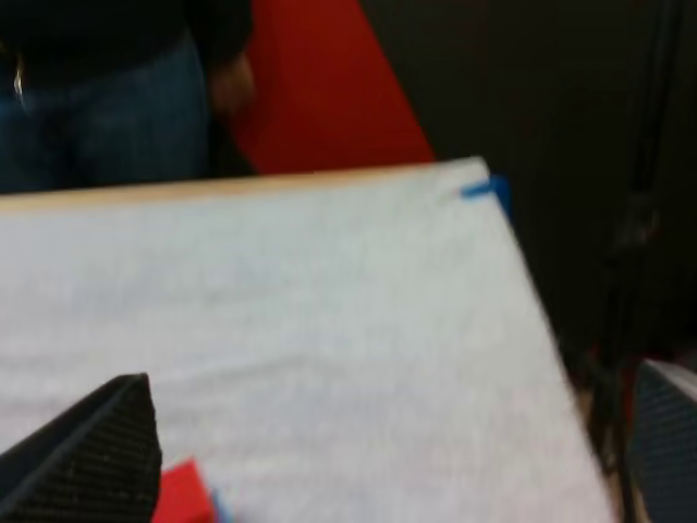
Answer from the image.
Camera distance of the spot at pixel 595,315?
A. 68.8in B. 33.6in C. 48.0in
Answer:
C.
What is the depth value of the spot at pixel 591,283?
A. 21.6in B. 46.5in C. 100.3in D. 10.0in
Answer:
B.
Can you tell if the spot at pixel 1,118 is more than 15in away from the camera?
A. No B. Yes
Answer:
B.
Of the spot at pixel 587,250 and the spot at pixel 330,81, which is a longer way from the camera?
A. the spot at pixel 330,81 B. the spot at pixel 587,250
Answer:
B.
